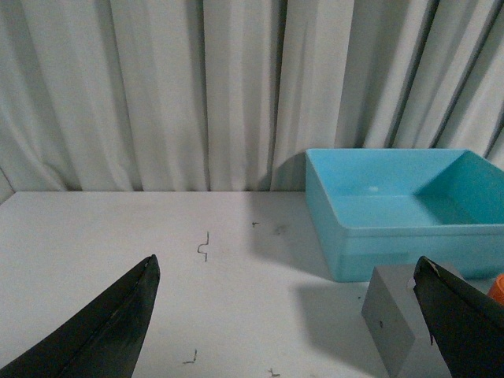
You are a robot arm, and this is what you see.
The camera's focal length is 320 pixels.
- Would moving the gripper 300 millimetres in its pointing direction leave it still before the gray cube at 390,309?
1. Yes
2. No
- 2
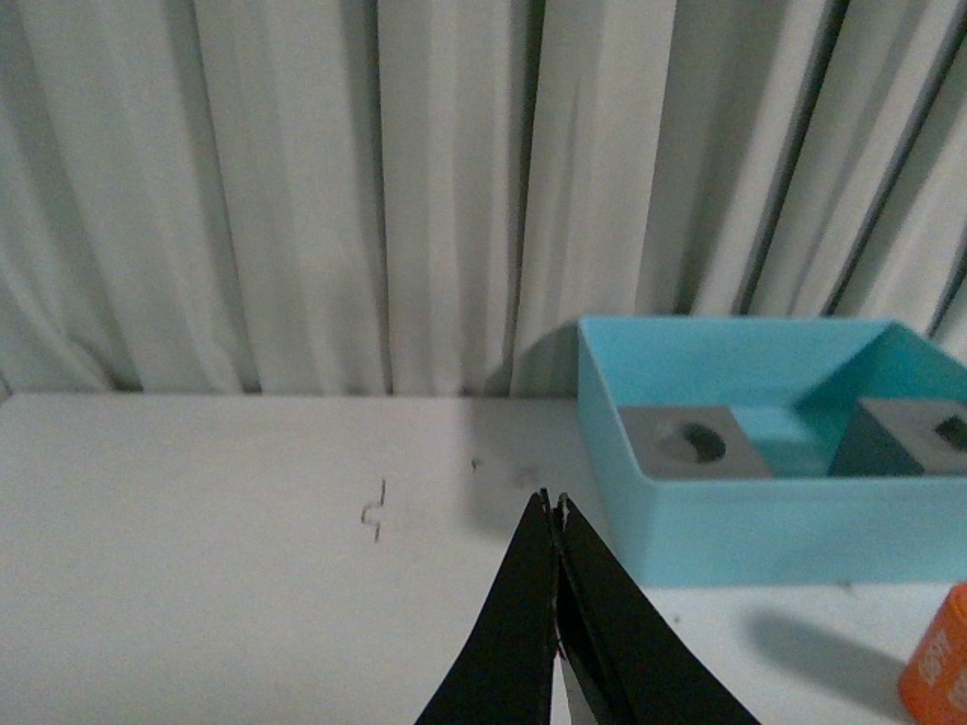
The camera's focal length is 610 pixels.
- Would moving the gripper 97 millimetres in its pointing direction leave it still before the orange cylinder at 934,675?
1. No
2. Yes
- 2
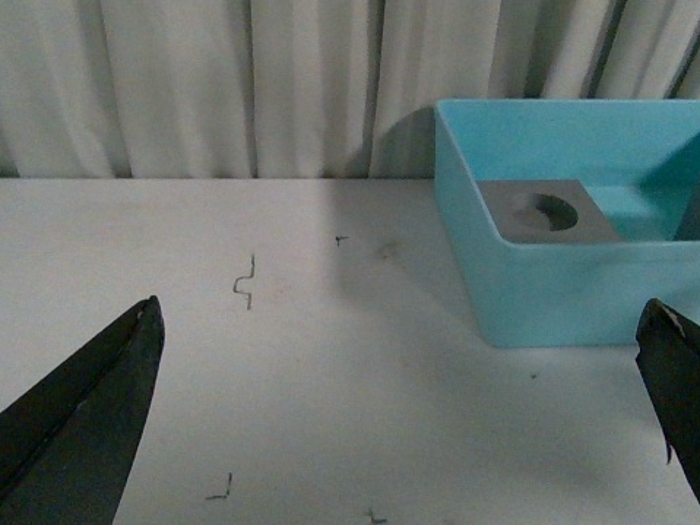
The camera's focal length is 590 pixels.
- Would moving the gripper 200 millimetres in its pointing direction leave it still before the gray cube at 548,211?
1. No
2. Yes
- 2
